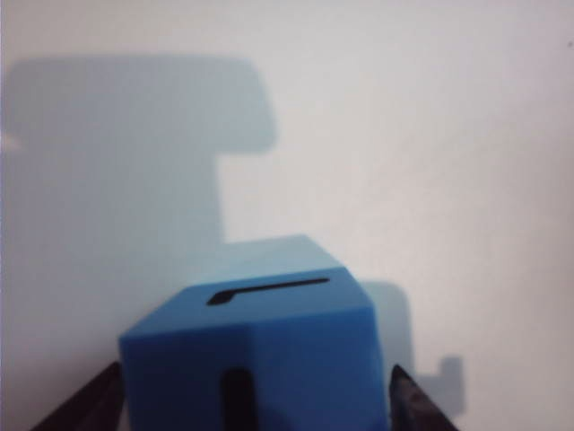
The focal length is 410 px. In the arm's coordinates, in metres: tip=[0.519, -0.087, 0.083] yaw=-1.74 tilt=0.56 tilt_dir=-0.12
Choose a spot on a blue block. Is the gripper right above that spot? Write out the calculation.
Blue block: at (275, 352)
Spot straight below the gripper: (254, 379)
Gap right in the image ≈ 0.006 m
Gap up in the image ≈ 0.011 m
Image right, in the arm's axes = (cos(yaw), sin(yaw)) = (cos(-1.74), sin(-1.74)) = (-0.168, -0.986)
Image up, in the arm's axes = (-sin(yaw), cos(yaw)) = (0.986, -0.168)
Move = gap right * image right + gap up * image up = 0.006 * (-0.168, -0.986) + 0.011 * (0.986, -0.168) = (0.010, -0.008) m
Goal = tip + move = (0.519, -0.087) + (0.010, -0.008) = (0.529, -0.095) m
Length of the move = sqrt(0.010^2 + (-0.008)^2) = 0.013 m
Lined up (within 0.02 m)? 0.013 < 0.02, so yes
